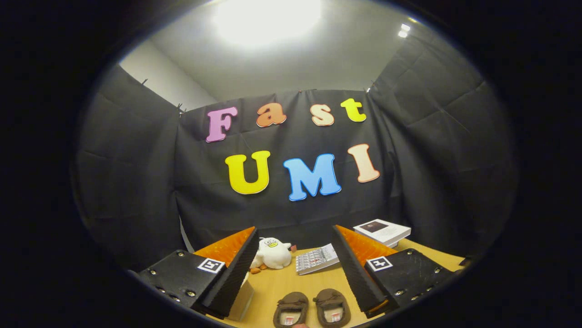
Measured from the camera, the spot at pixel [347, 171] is 99.7 cm away.
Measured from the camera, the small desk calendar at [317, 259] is 53.1 cm away.
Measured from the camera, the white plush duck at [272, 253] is 57.6 cm away.
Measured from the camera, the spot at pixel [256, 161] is 102.5 cm away.
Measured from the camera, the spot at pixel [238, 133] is 107.5 cm away.
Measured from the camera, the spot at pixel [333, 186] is 98.1 cm away.
